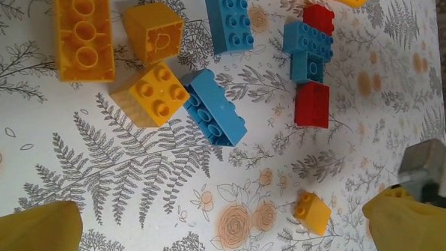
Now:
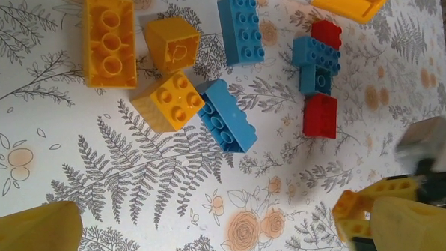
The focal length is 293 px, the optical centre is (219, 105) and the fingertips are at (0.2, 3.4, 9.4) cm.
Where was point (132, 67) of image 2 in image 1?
[109, 58]
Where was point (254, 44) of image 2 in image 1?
[243, 31]
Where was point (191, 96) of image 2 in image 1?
[174, 89]
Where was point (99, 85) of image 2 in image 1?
[72, 79]
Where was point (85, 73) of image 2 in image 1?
[57, 66]
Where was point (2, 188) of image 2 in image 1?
out of view
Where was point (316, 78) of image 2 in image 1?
[308, 65]
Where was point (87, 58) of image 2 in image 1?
[58, 49]
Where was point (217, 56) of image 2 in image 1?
[203, 44]
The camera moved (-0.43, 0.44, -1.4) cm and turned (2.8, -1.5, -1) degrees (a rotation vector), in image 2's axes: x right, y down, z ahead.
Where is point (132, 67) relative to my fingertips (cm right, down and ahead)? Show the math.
Same point in image 1: (109, 58)
Lens distortion: small
Corrected for the turn = (109, 58) rotated by (-2.8, 1.5, 1) degrees = (119, 71)
Shift in x = 119 - 132 = -13 px
Pixels from centre = 119 - 219 = -100 px
Depth = (focal length * move right - pixels from centre * move ahead) / shift = (293 * (-0.43) - (-100) * (-1.4)) / (-13) = (-125.99 - 140) / (-13) = -265.99 / (-13) = 20.5 cm
Right of the camera = (x - centre x) * depth / focal length = (132 - 219) * 20.5 / 293 = -6.1 cm
Down from the camera = (y - centre y) * depth / focal length = (67 - 105) * 20.5 / 293 = -2.7 cm
From the fingertips = (right, down, depth) - fingertips = (-6.1, -2.7, 20.5) - (0.2, 3.4, 9.4) = (-6.3, -6.1, 11.1) cm
Is that point where the fingertips would close? no
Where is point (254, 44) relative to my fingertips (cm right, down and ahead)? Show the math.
Same point in image 1: (243, 31)
Lens distortion: small
Corrected for the turn = (243, 31) rotated by (-2.8, 1.5, 1) degrees = (252, 46)
Shift in x = 252 - 254 = -2 px, too small to triangulate
Estimated depth: about 27.9 cm
Right of the camera = (x - centre x) * depth / focal length = (254 - 219) * 27.9 / 293 = 3.3 cm
Down from the camera = (y - centre y) * depth / focal length = (44 - 105) * 27.9 / 293 = -5.8 cm
From the fingertips = (right, down, depth) - fingertips = (3.3, -5.8, 27.9) - (0.2, 3.4, 9.4) = (3.1, -9.2, 18.5) cm
Is that point where the fingertips would close? no
